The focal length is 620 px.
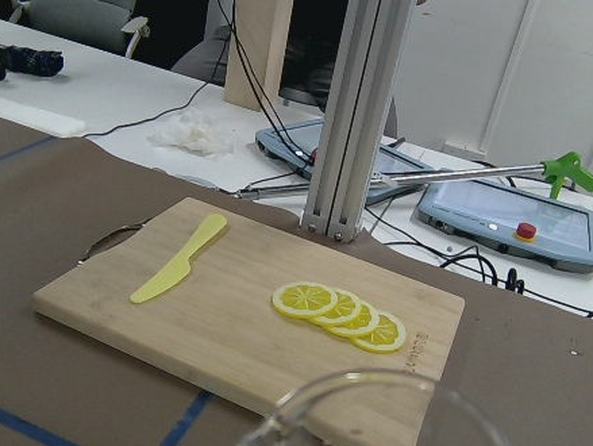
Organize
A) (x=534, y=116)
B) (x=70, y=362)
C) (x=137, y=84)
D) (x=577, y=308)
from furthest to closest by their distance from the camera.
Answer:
(x=534, y=116)
(x=137, y=84)
(x=577, y=308)
(x=70, y=362)

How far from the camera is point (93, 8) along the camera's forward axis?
2.555m

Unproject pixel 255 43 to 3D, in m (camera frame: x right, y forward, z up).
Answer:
(-0.087, 1.340, 0.385)

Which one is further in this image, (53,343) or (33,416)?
(53,343)

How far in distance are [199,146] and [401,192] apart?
14.76 inches

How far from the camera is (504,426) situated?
50.6cm

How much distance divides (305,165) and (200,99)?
0.412 meters

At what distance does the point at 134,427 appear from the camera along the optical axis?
44.5cm

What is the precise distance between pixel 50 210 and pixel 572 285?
73.3 centimetres

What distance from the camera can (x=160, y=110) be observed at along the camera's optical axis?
1.288m

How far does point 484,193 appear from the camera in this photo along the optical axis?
3.655ft

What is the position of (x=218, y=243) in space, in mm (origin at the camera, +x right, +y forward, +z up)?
(-80, 640, -21)

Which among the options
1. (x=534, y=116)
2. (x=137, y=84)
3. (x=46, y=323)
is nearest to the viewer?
(x=46, y=323)

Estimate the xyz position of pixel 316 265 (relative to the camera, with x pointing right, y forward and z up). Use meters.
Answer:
(0.021, 0.636, -0.043)

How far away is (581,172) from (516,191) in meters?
0.127

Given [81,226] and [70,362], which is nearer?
[70,362]

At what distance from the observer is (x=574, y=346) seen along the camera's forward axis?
61.9 cm

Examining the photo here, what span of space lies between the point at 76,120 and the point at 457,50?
171.7 centimetres

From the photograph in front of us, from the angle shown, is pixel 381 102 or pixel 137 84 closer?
pixel 381 102

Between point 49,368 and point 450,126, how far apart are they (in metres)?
2.298

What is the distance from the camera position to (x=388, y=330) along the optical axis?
0.556 m

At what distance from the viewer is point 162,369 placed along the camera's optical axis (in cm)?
49.6

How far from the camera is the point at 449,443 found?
430mm
